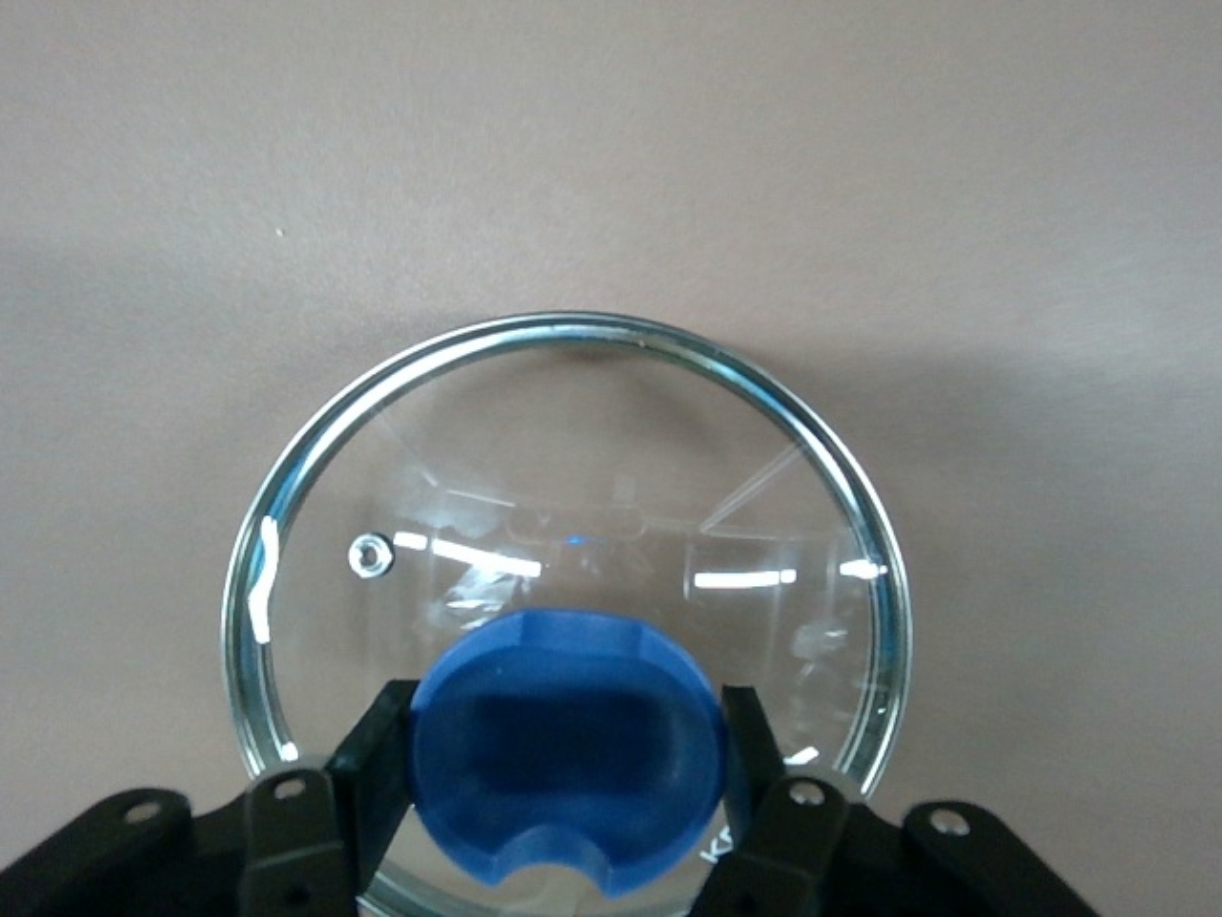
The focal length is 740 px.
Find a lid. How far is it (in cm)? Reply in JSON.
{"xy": [562, 459], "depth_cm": 23.3}
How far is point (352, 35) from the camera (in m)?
0.212
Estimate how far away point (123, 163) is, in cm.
21.9
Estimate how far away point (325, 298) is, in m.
0.225
